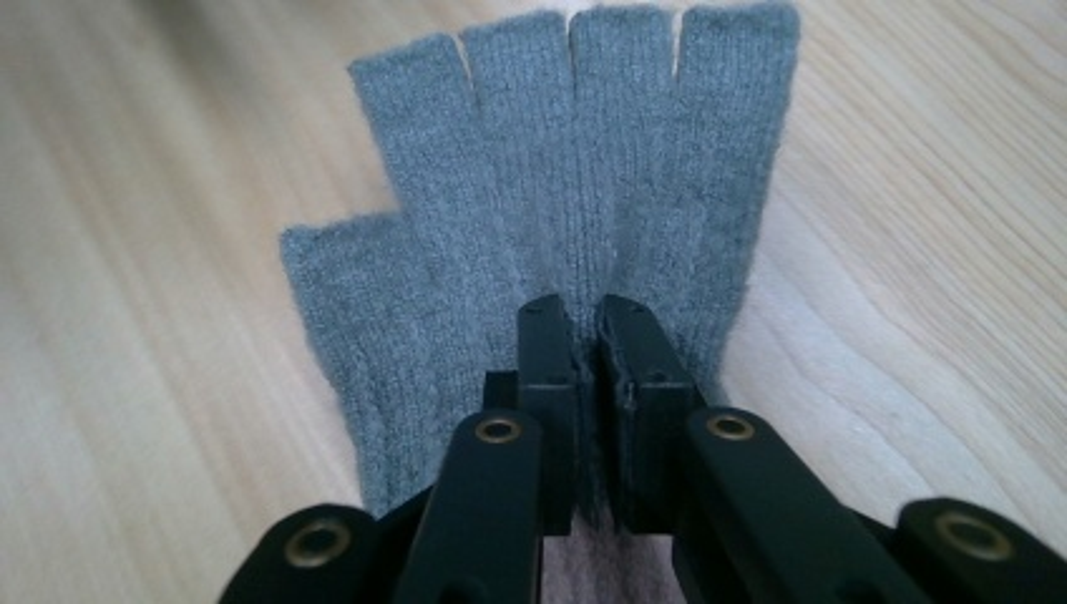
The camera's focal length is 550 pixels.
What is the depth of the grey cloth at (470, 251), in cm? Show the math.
Real size ≈ 9.7 cm
Edge pixels: (299, 311), (775, 147)
Size in the image = √((775 − 299)² + (311 − 147)²) = 503 px
Distance from the camera = focal length × real size ÷ size in the image = 550 × 9.7 ÷ 503 = 10.6 cm
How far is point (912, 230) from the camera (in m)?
0.150
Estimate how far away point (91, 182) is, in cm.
16.9
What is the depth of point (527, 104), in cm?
10.5
